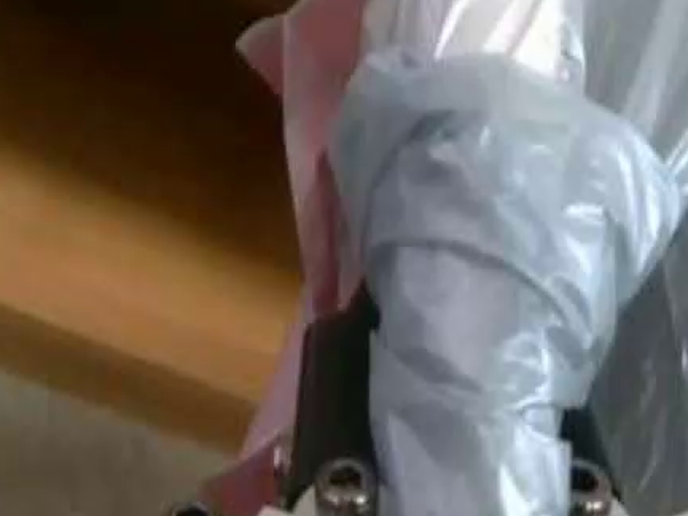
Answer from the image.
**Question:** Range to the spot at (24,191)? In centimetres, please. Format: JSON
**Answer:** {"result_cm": 47.0}

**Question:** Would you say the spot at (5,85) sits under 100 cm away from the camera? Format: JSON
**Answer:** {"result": true}

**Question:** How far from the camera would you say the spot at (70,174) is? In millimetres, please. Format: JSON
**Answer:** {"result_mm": 490}

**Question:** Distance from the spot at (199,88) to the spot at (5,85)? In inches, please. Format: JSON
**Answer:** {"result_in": 5.2}

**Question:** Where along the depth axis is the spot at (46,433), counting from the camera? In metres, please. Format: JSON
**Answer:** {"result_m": 0.471}

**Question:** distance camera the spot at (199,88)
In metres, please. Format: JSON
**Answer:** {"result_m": 0.576}

